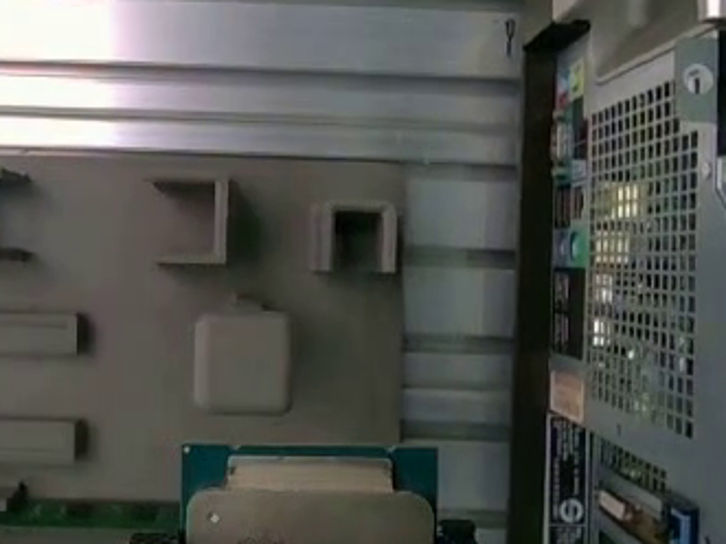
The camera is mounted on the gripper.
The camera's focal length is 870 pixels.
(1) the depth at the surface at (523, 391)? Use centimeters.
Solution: 39.7 cm
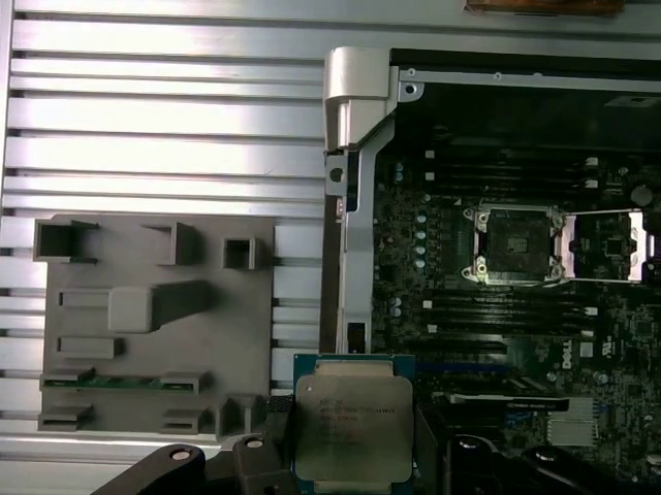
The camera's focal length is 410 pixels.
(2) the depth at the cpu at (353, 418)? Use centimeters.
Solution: 14.9 cm
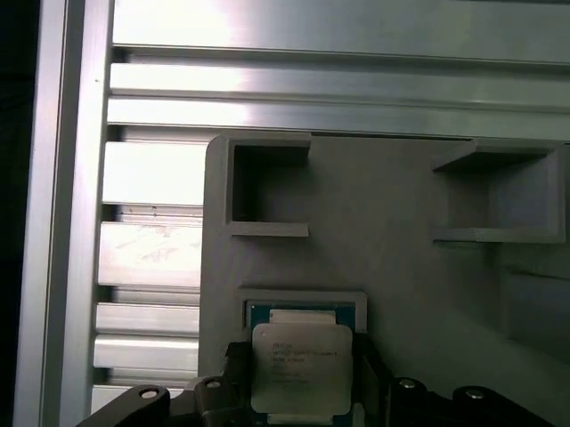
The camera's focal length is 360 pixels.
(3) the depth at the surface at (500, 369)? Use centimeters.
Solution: 16.5 cm
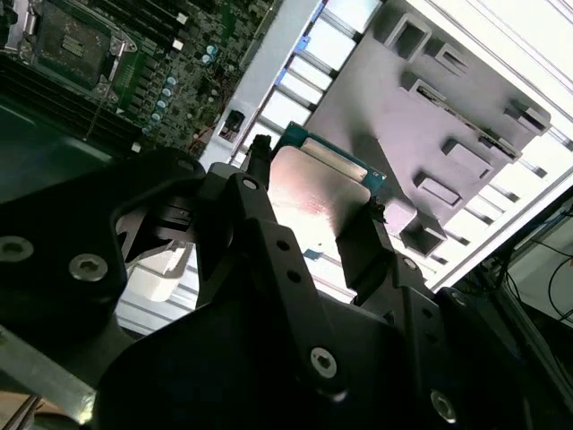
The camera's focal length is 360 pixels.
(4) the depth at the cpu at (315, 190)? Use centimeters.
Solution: 14.1 cm
